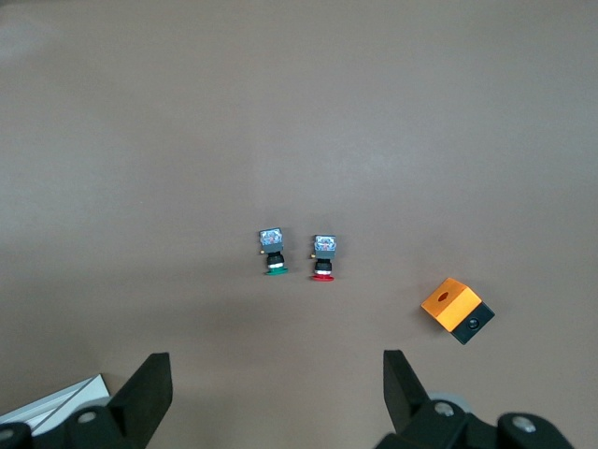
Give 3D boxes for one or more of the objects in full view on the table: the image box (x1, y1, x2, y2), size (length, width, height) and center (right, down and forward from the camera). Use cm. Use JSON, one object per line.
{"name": "orange and black block", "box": [421, 278, 494, 344], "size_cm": [7.3, 7.3, 7.7], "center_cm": [26.1, 13.9, 60.5]}
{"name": "small device with green base", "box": [260, 228, 288, 276], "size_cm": [7.8, 3.7, 2.8], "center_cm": [-4.4, 4.6, 62.4]}
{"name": "small device with red base", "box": [311, 235, 336, 282], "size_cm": [7.7, 3.8, 2.9], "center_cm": [4.2, 5.5, 62.4]}

